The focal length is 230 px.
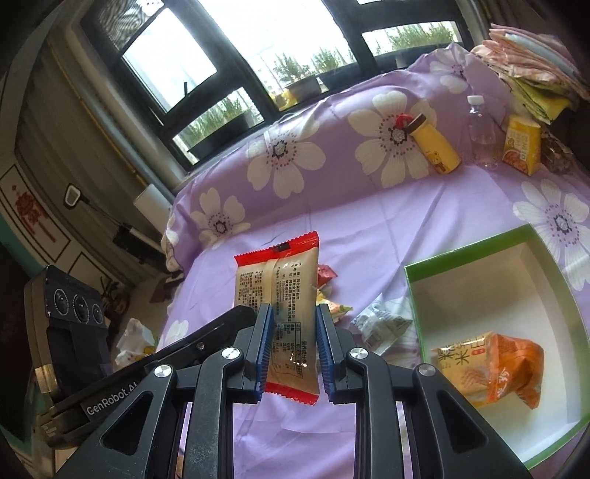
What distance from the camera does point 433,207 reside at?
35.8 cm

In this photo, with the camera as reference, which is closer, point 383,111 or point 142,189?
point 383,111

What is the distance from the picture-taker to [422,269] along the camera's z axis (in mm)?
247

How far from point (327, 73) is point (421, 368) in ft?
4.29

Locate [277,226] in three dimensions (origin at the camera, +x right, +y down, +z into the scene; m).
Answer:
(-0.041, -0.065, 0.579)

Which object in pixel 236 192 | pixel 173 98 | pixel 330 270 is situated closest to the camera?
pixel 330 270

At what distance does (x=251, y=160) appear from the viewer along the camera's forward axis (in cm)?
58.7

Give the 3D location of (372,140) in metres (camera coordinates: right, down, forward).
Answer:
(0.184, -0.262, 0.463)

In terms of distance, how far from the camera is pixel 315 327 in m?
0.11

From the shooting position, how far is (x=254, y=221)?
675mm

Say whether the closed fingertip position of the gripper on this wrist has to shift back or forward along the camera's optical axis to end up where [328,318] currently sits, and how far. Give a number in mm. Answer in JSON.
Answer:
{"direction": "back", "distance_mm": 27}

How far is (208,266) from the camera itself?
24.34 inches

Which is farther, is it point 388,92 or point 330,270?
point 388,92

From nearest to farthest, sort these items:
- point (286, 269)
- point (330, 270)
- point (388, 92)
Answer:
point (286, 269) → point (330, 270) → point (388, 92)

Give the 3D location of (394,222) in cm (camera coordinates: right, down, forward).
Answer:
(18.7, -5.5, 39.2)

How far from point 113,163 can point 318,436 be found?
62.12 inches

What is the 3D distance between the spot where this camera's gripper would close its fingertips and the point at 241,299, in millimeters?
39

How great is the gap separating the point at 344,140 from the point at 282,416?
561 mm

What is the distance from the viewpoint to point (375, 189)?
492 millimetres

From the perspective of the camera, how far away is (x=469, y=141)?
1.150 feet

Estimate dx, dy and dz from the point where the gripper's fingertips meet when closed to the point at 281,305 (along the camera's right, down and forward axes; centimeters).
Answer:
(-0.8, -0.7, -0.4)

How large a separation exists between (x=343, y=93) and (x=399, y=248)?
45.5 centimetres

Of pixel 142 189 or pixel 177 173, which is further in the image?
pixel 177 173

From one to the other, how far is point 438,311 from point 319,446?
9.16 inches

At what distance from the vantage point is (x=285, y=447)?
219mm

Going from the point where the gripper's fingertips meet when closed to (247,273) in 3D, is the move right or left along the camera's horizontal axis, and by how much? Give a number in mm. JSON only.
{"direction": "left", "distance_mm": 31}

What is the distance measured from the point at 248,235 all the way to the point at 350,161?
13.05 inches
